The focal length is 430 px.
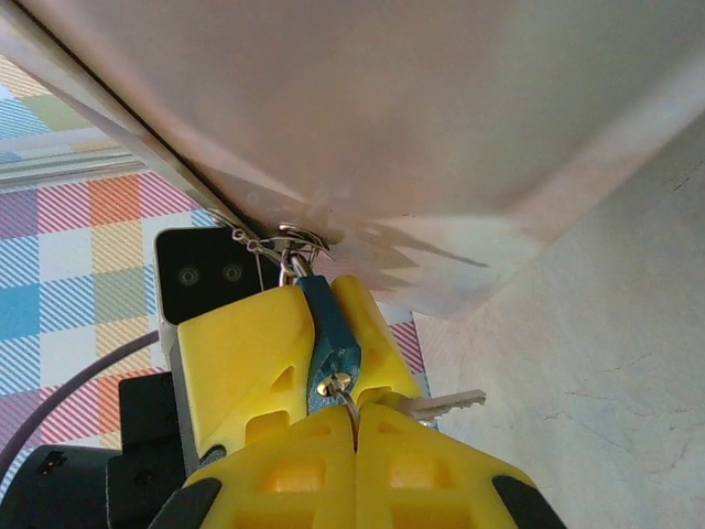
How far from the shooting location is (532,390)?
32.4 centimetres

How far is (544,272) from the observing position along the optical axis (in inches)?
11.07

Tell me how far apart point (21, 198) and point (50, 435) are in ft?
1.359

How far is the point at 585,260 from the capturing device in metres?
0.238

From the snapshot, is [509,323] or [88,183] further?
[88,183]

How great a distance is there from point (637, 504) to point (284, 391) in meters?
0.237

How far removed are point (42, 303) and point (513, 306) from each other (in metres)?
0.749

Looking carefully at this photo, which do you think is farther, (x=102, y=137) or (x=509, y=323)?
(x=102, y=137)

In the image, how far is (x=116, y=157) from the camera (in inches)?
30.24

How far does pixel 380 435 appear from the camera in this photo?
77mm

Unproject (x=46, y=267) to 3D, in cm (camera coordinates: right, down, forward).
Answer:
(-51.6, 0.2, 73.6)

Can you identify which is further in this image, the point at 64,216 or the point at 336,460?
the point at 64,216

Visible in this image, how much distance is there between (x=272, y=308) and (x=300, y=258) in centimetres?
2.5

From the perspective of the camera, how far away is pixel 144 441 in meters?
0.137

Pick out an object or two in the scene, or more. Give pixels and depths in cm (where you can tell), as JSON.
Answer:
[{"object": "spare silver key", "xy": [447, 405]}, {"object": "brass keyhole", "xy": [334, 385], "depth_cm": 9.5}, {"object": "blue padlock", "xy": [331, 336], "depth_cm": 9.1}]

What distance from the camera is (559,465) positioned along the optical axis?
303 millimetres

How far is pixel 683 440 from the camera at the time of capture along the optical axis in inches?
7.53

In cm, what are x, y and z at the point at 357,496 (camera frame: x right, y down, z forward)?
(0.1, 3.2, 6.0)
